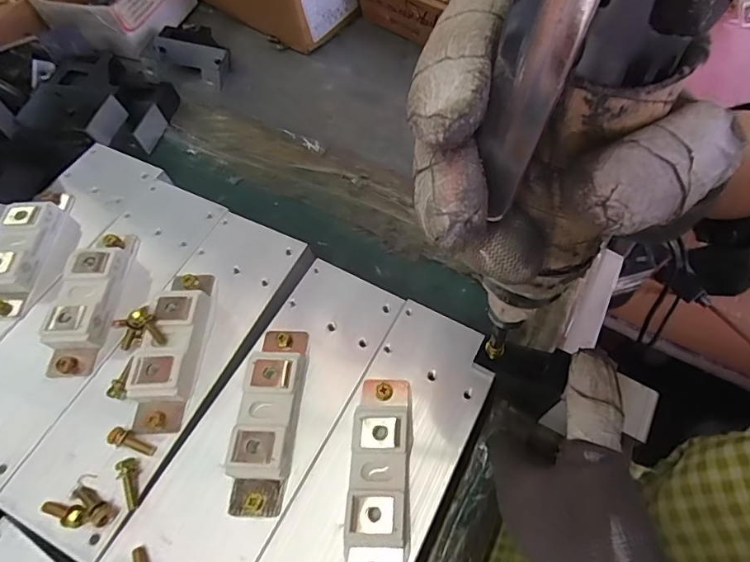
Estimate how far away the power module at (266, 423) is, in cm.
24.2
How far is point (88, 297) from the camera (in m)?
0.270
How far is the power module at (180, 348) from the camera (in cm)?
26.3
